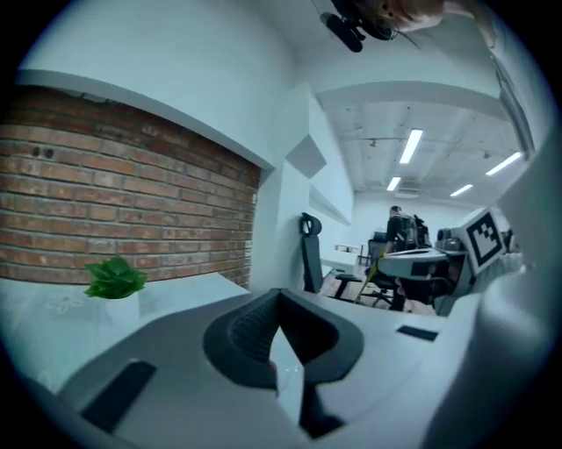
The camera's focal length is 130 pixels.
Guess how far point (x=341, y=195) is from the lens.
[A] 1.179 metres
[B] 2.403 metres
[B] 2.403 metres
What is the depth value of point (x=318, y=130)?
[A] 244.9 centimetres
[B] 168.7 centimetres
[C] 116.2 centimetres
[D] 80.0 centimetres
[D] 80.0 centimetres
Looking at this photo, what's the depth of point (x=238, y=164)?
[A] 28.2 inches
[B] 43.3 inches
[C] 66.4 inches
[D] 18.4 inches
[A] 28.2 inches
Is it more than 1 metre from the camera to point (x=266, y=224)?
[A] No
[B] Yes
[A] No
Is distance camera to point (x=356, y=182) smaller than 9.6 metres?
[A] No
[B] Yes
[B] Yes
